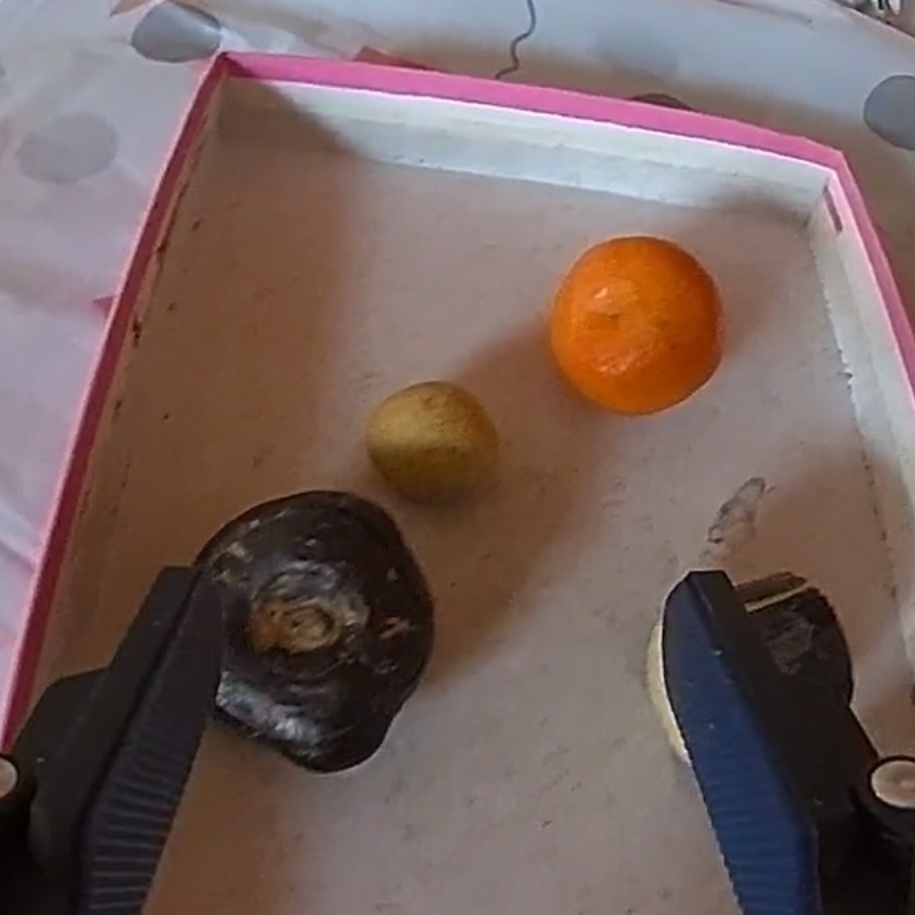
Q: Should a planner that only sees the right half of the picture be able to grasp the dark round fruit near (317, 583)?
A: no
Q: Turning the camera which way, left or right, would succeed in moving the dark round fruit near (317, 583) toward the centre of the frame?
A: left
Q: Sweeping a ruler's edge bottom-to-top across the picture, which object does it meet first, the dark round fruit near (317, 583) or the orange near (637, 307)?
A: the dark round fruit
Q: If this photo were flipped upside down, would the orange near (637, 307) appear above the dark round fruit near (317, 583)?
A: no
